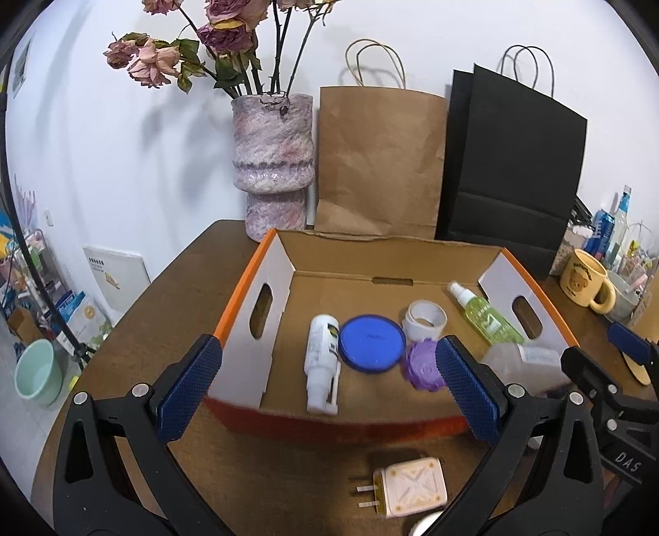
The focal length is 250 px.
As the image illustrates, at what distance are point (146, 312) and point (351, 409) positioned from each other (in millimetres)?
266

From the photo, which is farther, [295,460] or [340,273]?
[340,273]

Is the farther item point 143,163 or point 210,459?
point 143,163

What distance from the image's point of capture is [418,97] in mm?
303

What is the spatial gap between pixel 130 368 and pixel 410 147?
460mm

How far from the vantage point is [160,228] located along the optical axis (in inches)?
21.93

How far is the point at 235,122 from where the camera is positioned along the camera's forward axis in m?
0.30

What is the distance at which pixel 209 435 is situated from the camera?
0.503 feet

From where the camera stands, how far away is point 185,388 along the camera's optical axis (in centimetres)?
6.8

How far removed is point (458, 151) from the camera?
0.31 meters

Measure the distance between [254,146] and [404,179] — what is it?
0.22 meters

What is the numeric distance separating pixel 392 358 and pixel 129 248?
2.612 feet

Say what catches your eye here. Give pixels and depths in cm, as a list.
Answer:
- orange-rimmed cardboard box (264, 363): 20.6 cm
- black paper bag (510, 172): 28.9 cm
- white bottle (321, 363): 19.7 cm
- brown table (172, 288): 30.1 cm
- green spray bottle (488, 319): 24.0 cm
- round blue lid (371, 342): 22.9 cm

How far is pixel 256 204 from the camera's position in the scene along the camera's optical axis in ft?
1.23

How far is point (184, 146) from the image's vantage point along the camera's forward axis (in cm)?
43.8

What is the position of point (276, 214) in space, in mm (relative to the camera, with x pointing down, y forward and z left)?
(-73, 381, 78)

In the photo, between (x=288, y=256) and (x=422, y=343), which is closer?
(x=422, y=343)

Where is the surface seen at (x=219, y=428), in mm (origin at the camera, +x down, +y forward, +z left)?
(136, 161, 88)
